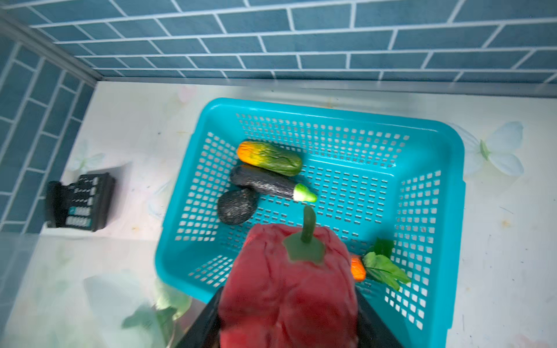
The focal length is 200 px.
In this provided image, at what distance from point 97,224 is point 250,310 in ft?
1.720

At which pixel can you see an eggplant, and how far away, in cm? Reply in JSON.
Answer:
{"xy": [268, 183], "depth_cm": 33.3}

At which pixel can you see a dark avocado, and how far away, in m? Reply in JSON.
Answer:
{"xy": [237, 206], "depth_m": 0.319}

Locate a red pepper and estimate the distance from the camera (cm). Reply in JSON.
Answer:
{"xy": [286, 280], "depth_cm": 7.2}

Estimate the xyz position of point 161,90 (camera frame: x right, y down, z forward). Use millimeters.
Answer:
(-306, -214, 491)

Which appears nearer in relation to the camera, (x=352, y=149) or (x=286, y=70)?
(x=352, y=149)

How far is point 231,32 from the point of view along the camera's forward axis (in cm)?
34.8

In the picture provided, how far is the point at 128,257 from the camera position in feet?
1.350

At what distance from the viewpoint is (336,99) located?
1.243 feet

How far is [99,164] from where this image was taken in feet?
1.599

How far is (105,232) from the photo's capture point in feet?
1.441

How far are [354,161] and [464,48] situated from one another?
0.219 m

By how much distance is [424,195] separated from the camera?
0.820 ft

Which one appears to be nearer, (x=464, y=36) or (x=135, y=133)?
(x=464, y=36)

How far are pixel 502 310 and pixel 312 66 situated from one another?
460mm

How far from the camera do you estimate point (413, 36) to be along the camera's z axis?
0.953 ft

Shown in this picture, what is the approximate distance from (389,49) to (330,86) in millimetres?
112

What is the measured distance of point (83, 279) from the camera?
42.7cm

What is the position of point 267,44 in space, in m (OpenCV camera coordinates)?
(-0.028, -0.234, 0.357)

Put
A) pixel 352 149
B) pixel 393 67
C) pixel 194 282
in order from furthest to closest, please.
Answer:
pixel 393 67, pixel 352 149, pixel 194 282
